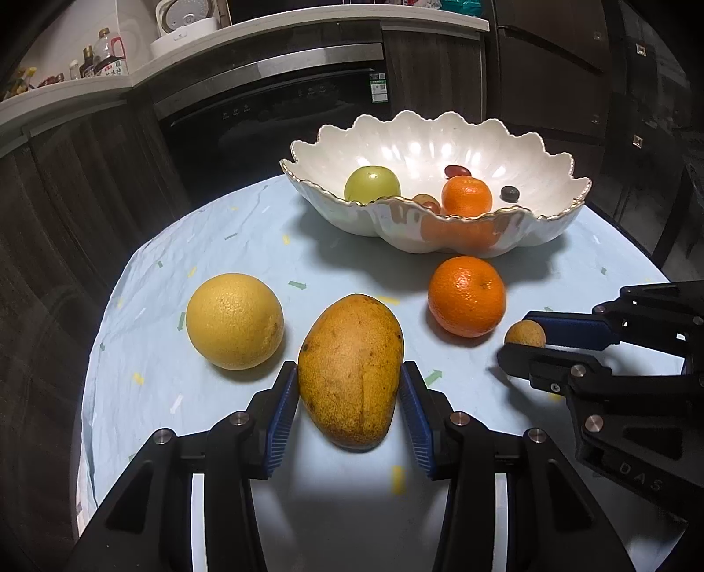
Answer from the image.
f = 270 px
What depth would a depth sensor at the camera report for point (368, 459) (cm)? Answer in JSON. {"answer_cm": 11.1}
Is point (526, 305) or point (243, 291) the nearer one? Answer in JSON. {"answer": "point (243, 291)"}
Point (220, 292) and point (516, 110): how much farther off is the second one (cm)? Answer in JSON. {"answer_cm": 41.4}
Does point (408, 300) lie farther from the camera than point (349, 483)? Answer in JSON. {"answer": true}
